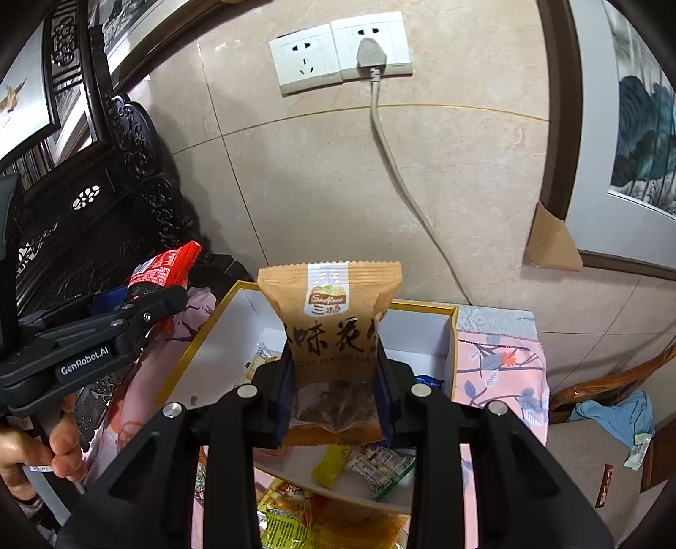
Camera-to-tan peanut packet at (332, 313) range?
4.0 in
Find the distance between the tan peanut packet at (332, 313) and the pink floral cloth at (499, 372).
13.7 in
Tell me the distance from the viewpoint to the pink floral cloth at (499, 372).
12.3 in
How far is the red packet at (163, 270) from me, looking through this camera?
5.6 in
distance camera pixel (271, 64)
9.9 in
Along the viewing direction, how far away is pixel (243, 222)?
18.3 in
